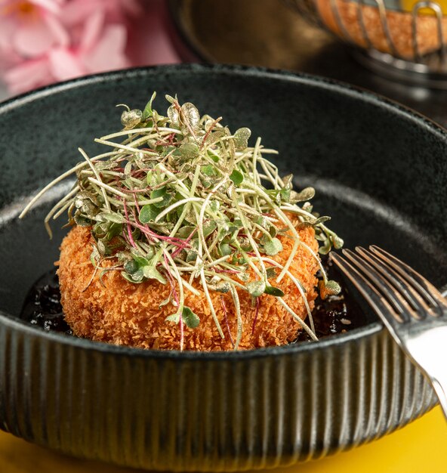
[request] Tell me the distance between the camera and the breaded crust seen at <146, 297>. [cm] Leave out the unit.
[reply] 35.2
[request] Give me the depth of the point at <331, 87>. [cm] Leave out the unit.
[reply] 43.5
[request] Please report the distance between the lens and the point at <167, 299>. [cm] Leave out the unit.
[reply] 34.4
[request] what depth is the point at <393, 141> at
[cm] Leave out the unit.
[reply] 42.8
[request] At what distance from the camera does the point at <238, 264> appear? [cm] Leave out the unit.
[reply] 35.4
